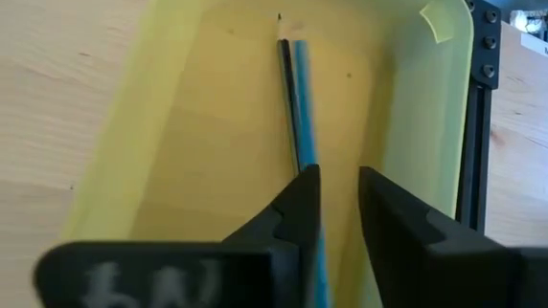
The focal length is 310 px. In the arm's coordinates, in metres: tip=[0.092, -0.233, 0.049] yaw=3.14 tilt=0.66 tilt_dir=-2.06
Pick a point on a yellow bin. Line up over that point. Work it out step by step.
Yellow bin: pixel (402, 88)
Going straight down, the gripper lands at: (287, 191)
Offset right in the image ≈ 0.059 m
Offset up in the image ≈ 0.057 m
Image right, in the arm's axes = (cos(yaw), sin(yaw)) = (cos(3.14), sin(3.14)) = (-1.000, 0.002)
Image up, in the arm's axes = (-sin(yaw), cos(yaw)) = (-0.002, -1.000)
Move = offset right × image right + offset up × image up = 0.059 × (-1.000, 0.002) + 0.057 × (-0.002, -1.000) = (-0.059, -0.057) m
New position = tip + move = (0.092, -0.233) + (-0.059, -0.057) = (0.033, -0.290) m
Length of the move = √((-0.059)² + (-0.057)²) = 0.082 m
Lined up before moving (within 0.02 m)? 0.082 ≥ 0.02, so no
